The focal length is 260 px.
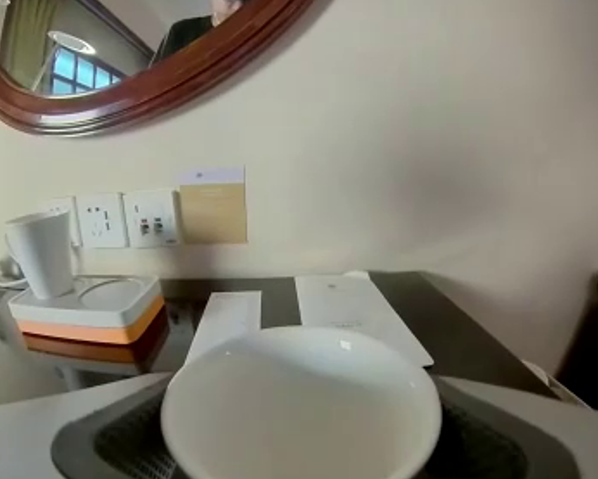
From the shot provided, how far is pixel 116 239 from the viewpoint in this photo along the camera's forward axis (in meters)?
0.380

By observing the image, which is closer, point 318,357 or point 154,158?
point 318,357

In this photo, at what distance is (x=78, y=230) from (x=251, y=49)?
0.401 m

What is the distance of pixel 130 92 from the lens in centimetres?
31.2

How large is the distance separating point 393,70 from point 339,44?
9.2 centimetres

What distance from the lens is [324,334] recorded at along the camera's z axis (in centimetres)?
9.5

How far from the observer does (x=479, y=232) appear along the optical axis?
1.417 feet

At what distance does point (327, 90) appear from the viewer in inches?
14.00

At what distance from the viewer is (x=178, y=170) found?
14.51 inches

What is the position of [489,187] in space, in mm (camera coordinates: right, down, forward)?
(353, -98, 411)

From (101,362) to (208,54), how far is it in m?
0.396

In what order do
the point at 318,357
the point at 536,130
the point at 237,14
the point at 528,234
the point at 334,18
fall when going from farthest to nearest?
1. the point at 528,234
2. the point at 536,130
3. the point at 334,18
4. the point at 237,14
5. the point at 318,357

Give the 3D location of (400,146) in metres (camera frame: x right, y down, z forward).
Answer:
(0.160, -0.149, 0.383)

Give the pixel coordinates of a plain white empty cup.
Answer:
(301, 431)

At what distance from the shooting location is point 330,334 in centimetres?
9.5

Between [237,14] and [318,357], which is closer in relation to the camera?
[318,357]

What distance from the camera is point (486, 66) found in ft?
1.161

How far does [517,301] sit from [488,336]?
1.276ft
